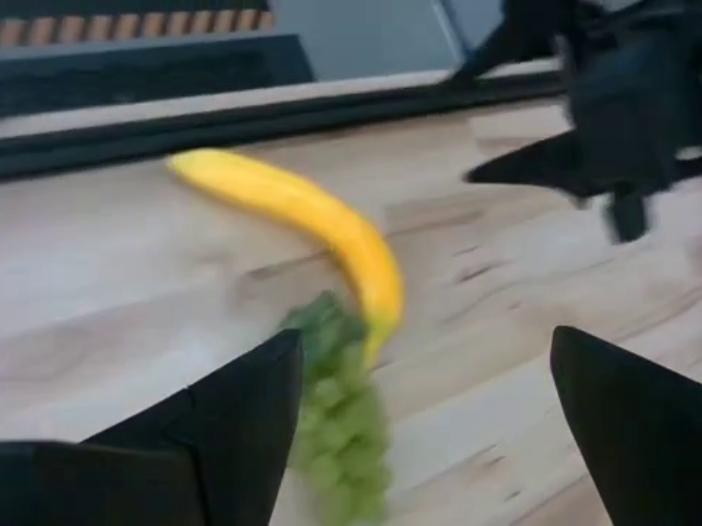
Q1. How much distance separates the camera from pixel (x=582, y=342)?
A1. 9.1 cm.

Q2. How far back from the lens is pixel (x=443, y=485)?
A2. Close to 32.3 cm.

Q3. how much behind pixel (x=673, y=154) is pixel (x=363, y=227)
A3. The gap is 15.0 cm.

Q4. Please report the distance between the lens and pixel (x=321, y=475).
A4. Approximately 27.0 cm.

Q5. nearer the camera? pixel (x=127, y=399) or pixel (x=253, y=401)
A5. Pixel (x=253, y=401), by the look of it.

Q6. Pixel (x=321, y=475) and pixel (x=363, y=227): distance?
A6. Looks like 16.2 cm.

